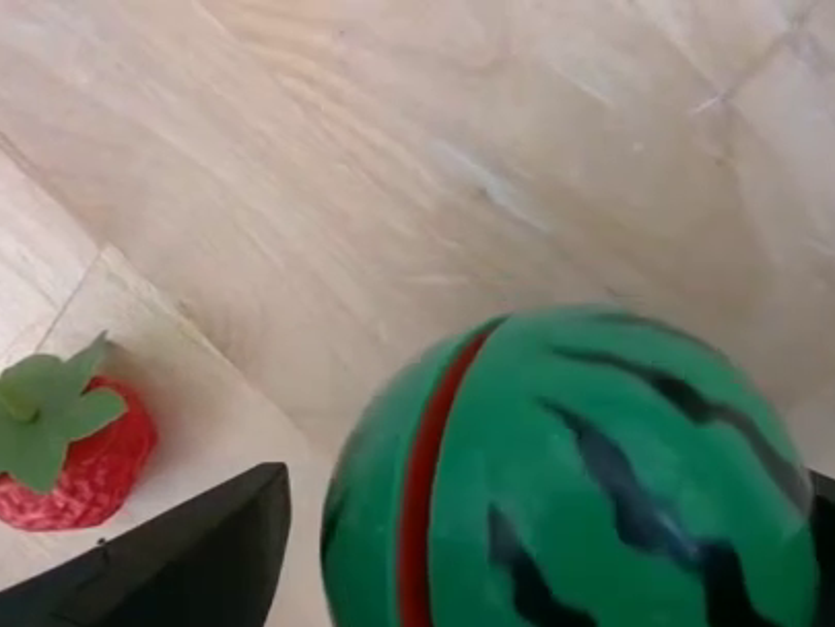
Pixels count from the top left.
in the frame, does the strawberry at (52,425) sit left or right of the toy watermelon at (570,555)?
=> Left
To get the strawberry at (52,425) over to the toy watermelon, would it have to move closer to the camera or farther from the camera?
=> Closer
